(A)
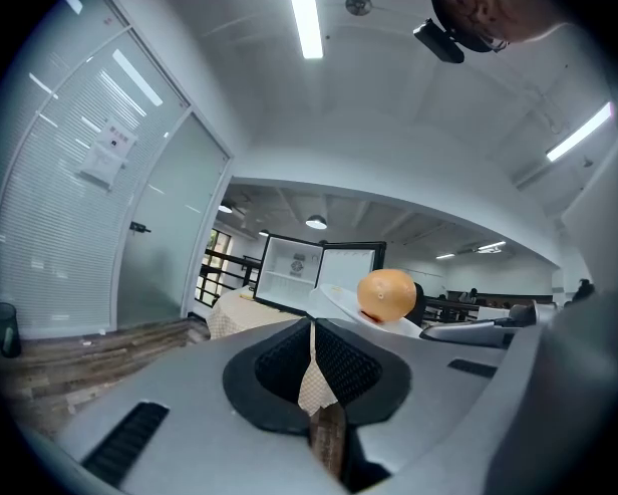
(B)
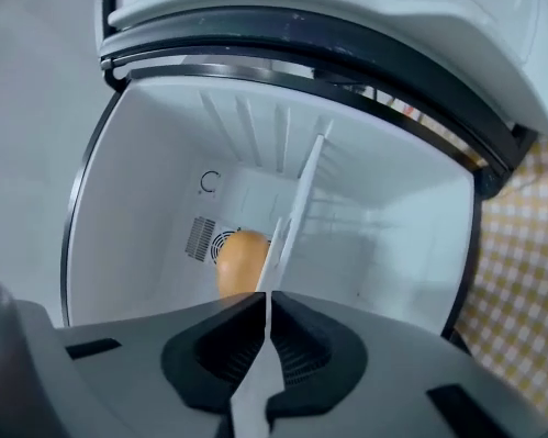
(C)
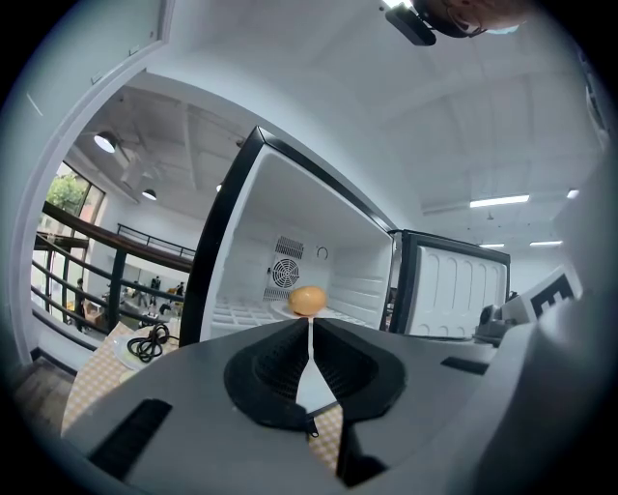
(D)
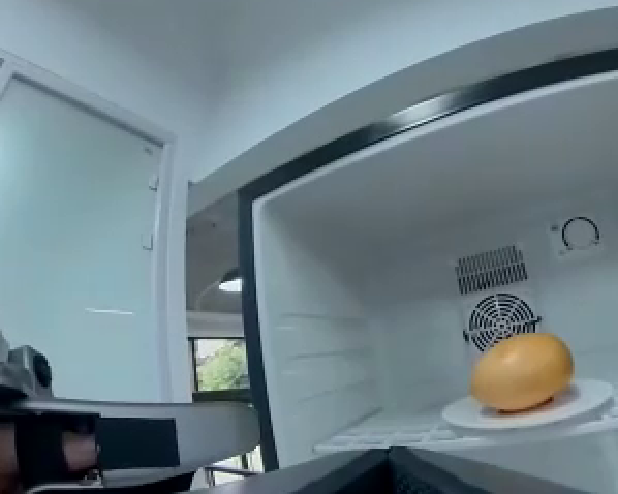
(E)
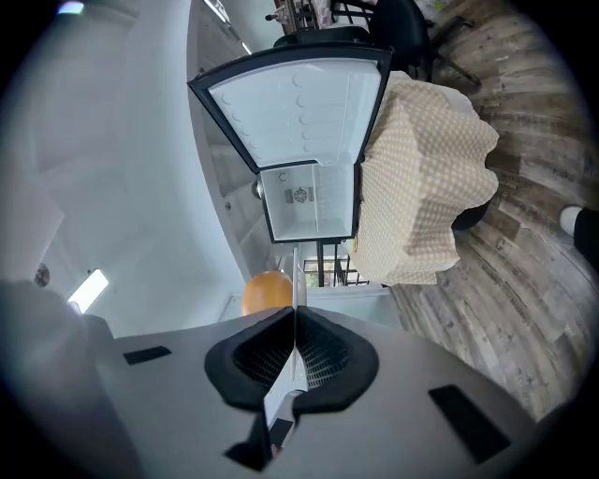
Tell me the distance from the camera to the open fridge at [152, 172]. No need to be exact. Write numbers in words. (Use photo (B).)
Twenty-two centimetres
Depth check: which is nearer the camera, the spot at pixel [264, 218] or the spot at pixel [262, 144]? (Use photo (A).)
The spot at pixel [262, 144]
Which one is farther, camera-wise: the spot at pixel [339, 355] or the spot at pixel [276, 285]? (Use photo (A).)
The spot at pixel [276, 285]
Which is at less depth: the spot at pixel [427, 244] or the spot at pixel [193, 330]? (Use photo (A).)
The spot at pixel [193, 330]
